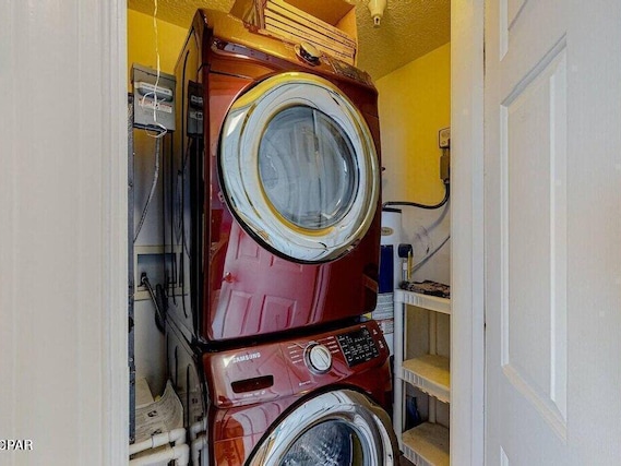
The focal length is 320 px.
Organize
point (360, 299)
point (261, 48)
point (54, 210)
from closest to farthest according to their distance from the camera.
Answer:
1. point (54, 210)
2. point (261, 48)
3. point (360, 299)

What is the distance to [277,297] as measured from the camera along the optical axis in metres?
0.93

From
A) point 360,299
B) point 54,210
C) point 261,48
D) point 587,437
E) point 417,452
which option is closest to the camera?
point 54,210

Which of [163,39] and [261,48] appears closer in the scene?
[261,48]

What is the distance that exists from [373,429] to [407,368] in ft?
1.64

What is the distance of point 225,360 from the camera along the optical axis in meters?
0.83

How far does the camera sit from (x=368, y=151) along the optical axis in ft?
3.75

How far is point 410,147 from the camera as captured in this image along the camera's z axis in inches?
75.2

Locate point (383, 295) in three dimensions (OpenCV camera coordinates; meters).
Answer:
(0.35, 0.30, 1.54)

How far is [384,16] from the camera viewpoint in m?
1.53

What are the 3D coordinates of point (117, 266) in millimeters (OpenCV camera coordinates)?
(-257, 45, 413)

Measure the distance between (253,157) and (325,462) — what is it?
1069 mm

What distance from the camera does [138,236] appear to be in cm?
135

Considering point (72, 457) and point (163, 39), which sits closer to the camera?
point (72, 457)

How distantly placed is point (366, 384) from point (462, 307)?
397 millimetres

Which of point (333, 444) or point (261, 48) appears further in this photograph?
point (333, 444)

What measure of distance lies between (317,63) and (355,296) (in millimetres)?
782

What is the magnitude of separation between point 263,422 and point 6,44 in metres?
0.89

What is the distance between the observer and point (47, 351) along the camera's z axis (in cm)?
35

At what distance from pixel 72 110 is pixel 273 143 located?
0.66 meters

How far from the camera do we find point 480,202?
98 cm

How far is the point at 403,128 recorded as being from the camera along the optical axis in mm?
1959

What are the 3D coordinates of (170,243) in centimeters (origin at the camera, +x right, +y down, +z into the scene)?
(-55, 4, 123)
